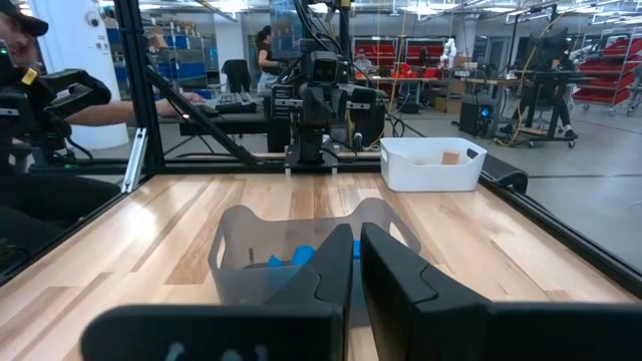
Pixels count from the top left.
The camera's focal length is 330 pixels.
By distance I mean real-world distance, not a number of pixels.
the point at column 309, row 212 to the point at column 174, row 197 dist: 0.271 metres
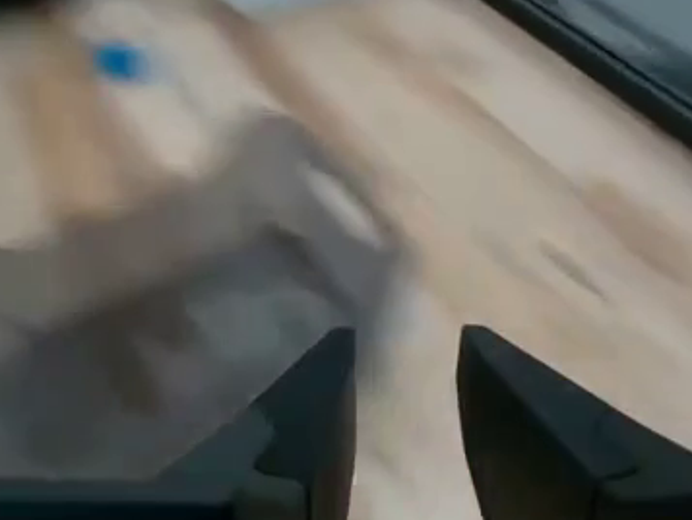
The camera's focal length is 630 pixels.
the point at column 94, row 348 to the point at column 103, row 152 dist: 0.162 metres
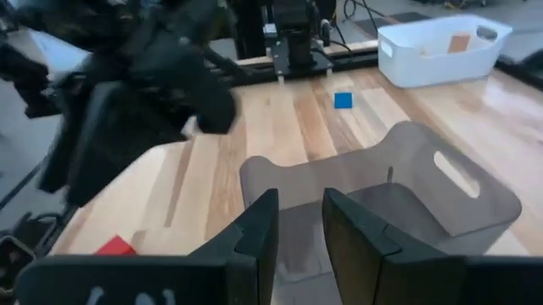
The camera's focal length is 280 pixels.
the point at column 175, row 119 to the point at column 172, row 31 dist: 0.075 metres
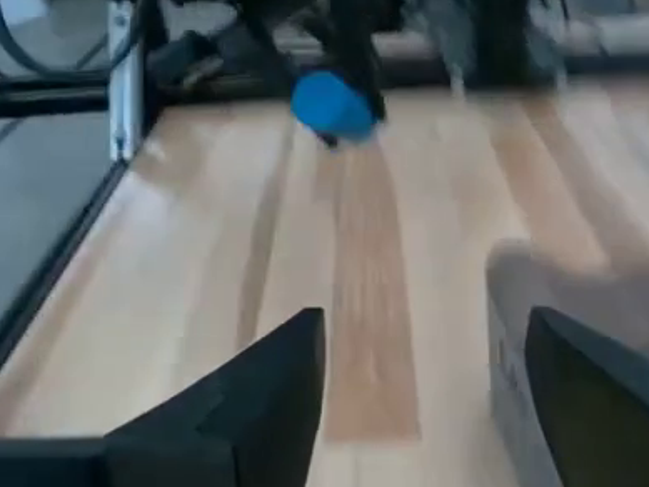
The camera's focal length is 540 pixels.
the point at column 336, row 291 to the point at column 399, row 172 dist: 0.134 metres
